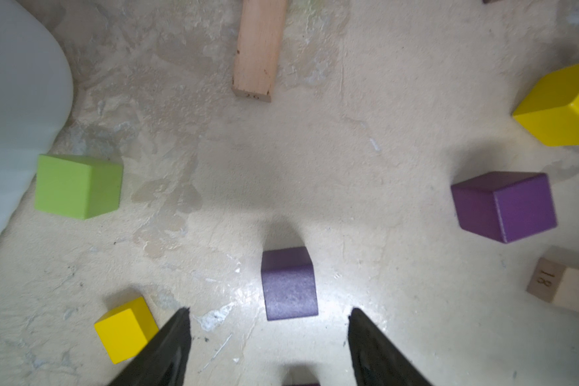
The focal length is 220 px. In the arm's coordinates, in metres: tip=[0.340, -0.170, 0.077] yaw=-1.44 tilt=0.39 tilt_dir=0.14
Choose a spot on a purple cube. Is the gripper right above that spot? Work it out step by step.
Purple cube: at (288, 281)
Going straight down, the gripper lands at: (271, 282)
Error right in the picture ≈ 0.010 m
Error up in the picture ≈ 0.001 m
Picture right, in the arm's axes = (cos(yaw), sin(yaw)) = (cos(-1.44), sin(-1.44)) = (0.130, -0.991)
Picture up, in the arm's axes = (-sin(yaw), cos(yaw)) = (0.991, 0.130)
Move = error right · picture right + error up · picture up = 0.010 · (0.130, -0.991) + 0.001 · (0.991, 0.130) = (0.002, -0.010) m
New position = tip + move = (0.340, -0.170) + (0.002, -0.010) = (0.342, -0.180) m
Length of the move = √(0.002² + (-0.010)²) = 0.010 m
Lined up (within 0.02 m)? 0.010 < 0.02, so yes
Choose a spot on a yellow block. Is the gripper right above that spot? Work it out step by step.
Yellow block: at (125, 328)
Going straight down, the gripper lands at: (271, 282)
Error right in the picture ≈ -0.097 m
Error up in the picture ≈ -0.039 m
Picture right, in the arm's axes = (cos(yaw), sin(yaw)) = (cos(-1.44), sin(-1.44)) = (0.130, -0.991)
Picture up, in the arm's axes = (-sin(yaw), cos(yaw)) = (0.991, 0.130)
Move = error right · picture right + error up · picture up = -0.097 · (0.130, -0.991) + (-0.039) · (0.991, 0.130) = (-0.051, 0.091) m
New position = tip + move = (0.340, -0.170) + (-0.051, 0.091) = (0.289, -0.079) m
Length of the move = √((-0.051)² + 0.091²) = 0.104 m
Lined up (within 0.02 m)? 0.104 ≥ 0.02, so no
